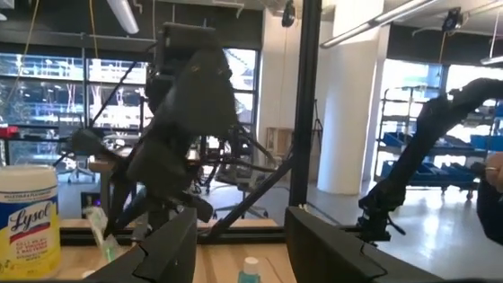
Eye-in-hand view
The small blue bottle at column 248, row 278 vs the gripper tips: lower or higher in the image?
Lower.
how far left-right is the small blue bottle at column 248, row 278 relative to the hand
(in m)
0.039 metres right.
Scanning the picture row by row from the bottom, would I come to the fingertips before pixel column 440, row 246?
No.
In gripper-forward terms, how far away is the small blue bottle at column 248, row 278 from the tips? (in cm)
28.7 centimetres.
